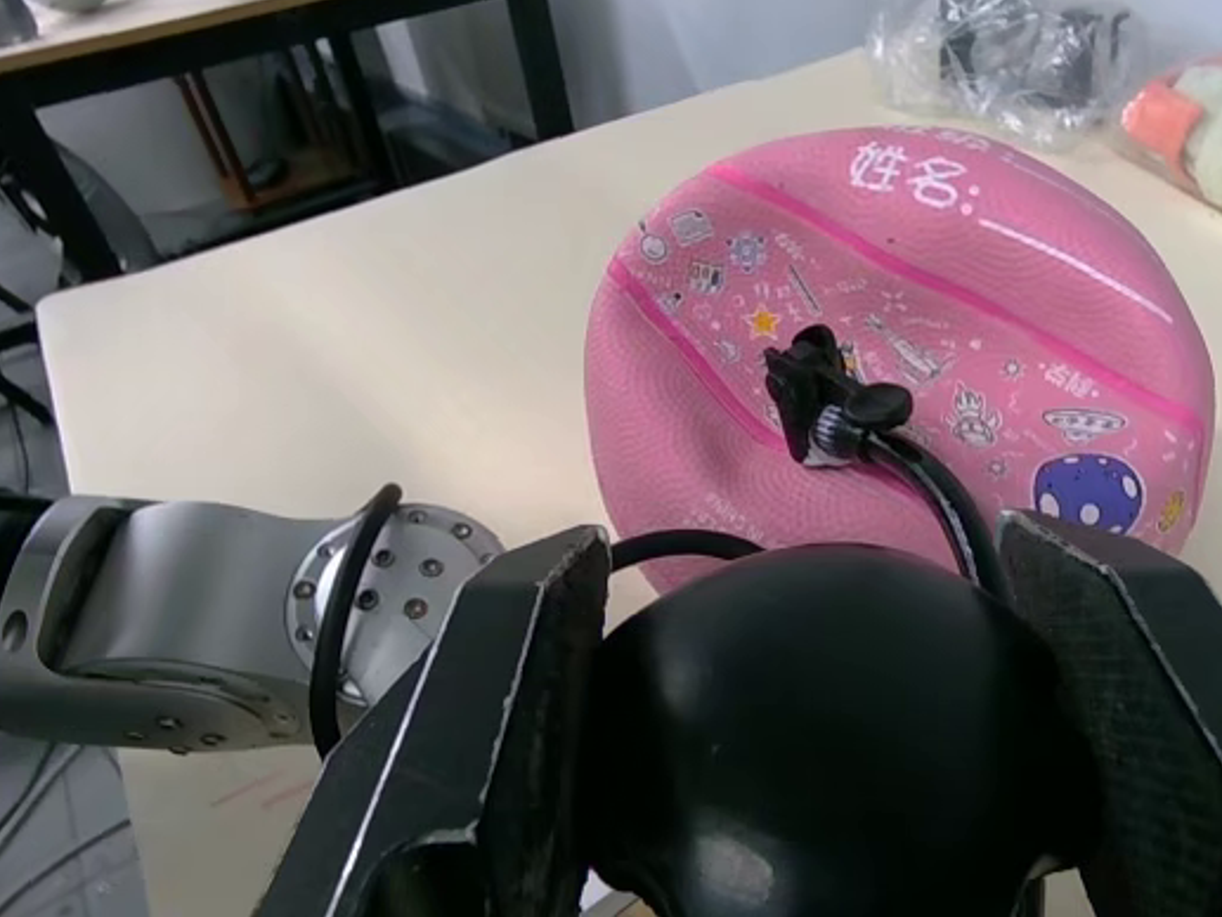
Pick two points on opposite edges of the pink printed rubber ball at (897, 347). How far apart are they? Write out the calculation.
Real span ≈ 15.3 cm
Opposite edges: (587, 347), (1204, 347)
Span in the image = 1204 - 587 = 617 px
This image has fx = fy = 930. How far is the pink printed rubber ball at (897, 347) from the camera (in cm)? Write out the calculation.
Depth = focal length · real span / span in the image = 930 · 15.3 / 617 = 23.1 cm
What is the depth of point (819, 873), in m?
0.064
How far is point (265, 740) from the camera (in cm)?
22.4
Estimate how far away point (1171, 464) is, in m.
0.200
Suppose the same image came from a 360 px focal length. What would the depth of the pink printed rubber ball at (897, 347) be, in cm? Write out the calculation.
Depth = focal length · real span / span in the image = 360 · 15.3 / 617 = 8.9 cm
